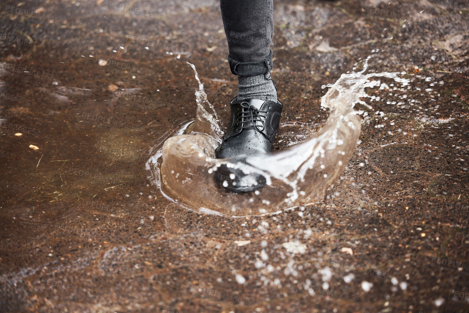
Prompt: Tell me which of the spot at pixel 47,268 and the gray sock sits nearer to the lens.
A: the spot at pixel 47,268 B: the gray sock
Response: A

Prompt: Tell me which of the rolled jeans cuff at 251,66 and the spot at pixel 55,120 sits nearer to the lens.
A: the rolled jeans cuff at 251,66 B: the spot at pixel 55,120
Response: A

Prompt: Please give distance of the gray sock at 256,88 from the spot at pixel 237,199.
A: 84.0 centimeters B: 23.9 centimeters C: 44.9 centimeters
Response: B

